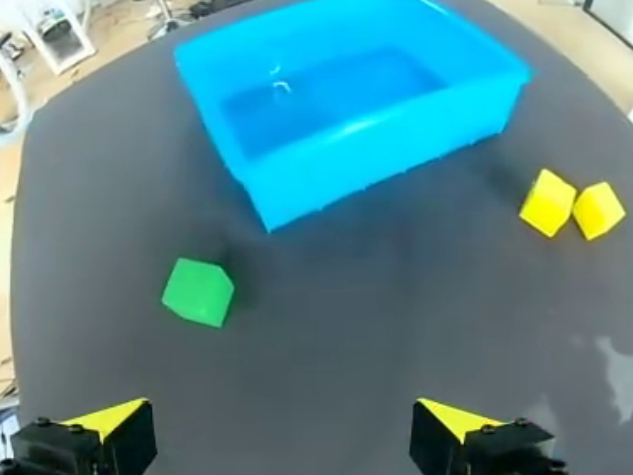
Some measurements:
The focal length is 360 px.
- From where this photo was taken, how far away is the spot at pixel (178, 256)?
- about 23.9 centimetres
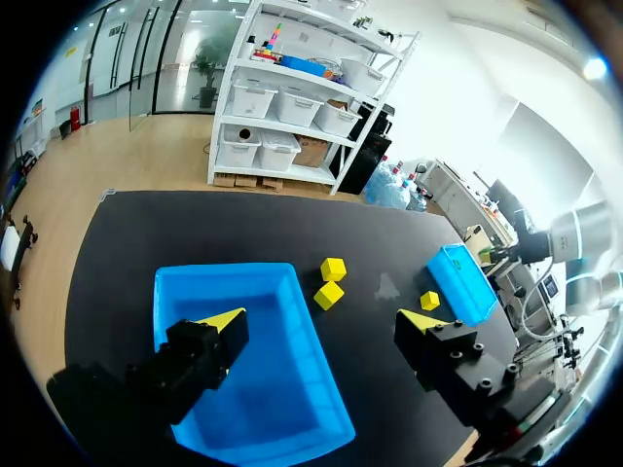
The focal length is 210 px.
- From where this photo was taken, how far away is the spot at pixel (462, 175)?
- about 264.3 centimetres
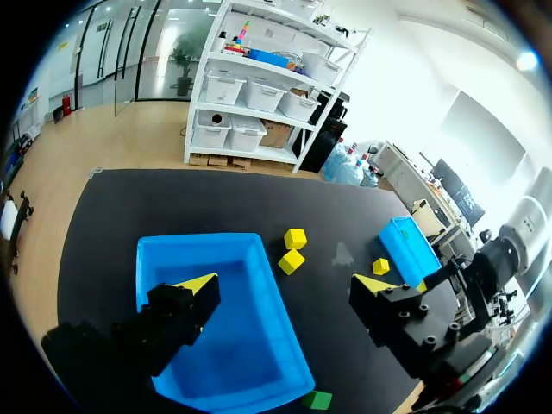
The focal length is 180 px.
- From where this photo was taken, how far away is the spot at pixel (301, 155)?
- about 176.5 centimetres
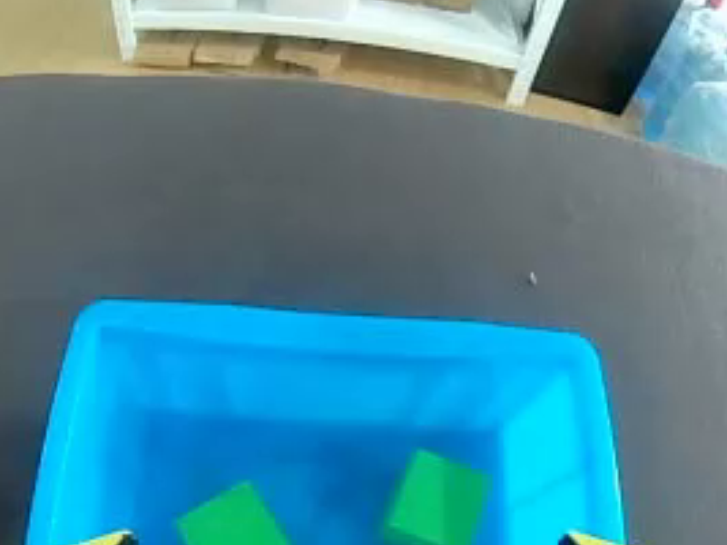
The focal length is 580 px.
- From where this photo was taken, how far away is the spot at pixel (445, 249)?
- about 28.5 centimetres
